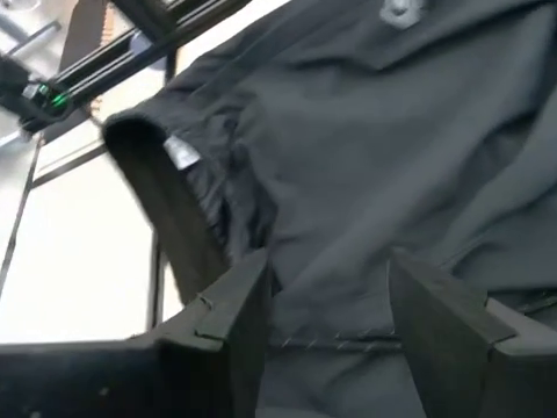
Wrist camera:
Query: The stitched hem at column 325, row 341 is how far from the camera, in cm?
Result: It's 22.2 cm away.
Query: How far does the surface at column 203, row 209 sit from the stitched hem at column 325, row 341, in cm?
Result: Somewhere around 14.7 cm.
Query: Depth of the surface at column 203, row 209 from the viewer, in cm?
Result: Its depth is about 31.0 cm.
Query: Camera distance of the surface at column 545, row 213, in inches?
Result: 7.5 in from the camera.
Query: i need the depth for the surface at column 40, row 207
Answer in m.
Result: That's 2.078 m.
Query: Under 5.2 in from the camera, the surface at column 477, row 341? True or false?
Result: True
